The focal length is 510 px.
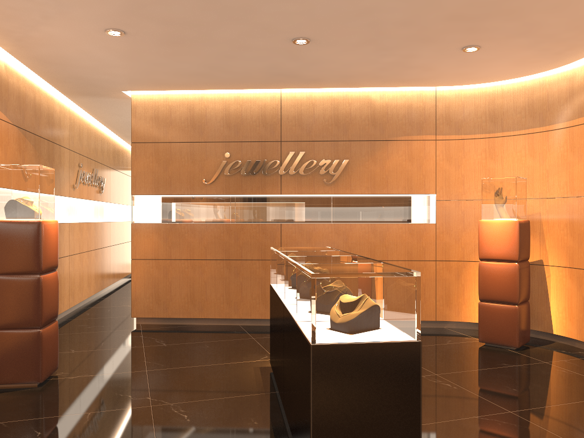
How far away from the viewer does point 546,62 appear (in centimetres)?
582

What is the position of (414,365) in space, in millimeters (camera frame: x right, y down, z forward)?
(662, 788, 2724)

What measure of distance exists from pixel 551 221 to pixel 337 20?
3701 mm

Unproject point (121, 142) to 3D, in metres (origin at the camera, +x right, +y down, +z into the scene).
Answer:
(-4.00, -1.80, 11.88)

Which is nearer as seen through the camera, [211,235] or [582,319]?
[582,319]

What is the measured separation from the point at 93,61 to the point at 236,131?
2090 mm

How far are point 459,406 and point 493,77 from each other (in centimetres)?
423

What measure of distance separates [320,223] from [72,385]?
3.74 m

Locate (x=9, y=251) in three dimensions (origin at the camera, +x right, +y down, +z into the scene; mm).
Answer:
(-2511, 286, 4494)

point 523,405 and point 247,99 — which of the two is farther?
point 247,99

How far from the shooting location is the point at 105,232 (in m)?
10.3

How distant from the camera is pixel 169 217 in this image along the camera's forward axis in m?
7.19

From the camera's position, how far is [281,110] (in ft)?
23.3

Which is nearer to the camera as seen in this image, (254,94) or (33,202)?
(33,202)

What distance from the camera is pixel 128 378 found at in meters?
4.77

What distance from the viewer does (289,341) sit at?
353 cm

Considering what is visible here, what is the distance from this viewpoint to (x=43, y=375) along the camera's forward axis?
456 cm

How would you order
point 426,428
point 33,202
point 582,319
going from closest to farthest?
point 426,428, point 33,202, point 582,319

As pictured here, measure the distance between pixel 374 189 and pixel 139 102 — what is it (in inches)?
140

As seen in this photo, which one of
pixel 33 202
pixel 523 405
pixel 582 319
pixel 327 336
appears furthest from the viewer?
pixel 582 319

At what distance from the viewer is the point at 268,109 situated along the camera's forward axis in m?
7.11

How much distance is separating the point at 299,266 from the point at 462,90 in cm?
488

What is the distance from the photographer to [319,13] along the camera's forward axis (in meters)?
4.44
